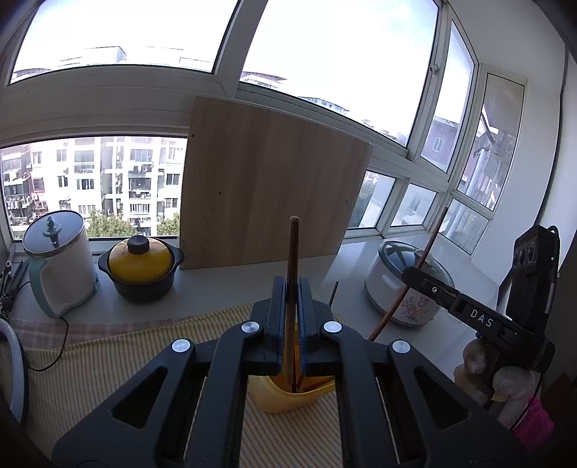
### Estimate, in the real 3D scene, the distance from point (428, 185) to the yellow holder at pixel (288, 396).
about 134.0 cm

### How long would a straight line from the counter at pixel (216, 277) to point (343, 342) be?
about 51.6 cm

### what is distance between point (443, 350) and point (366, 118)
about 83.7 cm

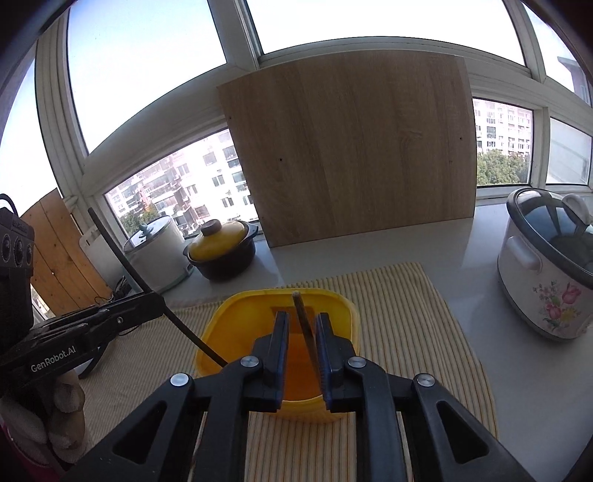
### Estimate, in the real 3D scene, the distance from point (336, 231) to point (287, 206).
about 12.9 cm

### How long would a straight line from point (237, 134) to point (358, 385) be?
about 49.0 cm

### what is distance between point (121, 235) and point (284, 325)
about 89.6 cm

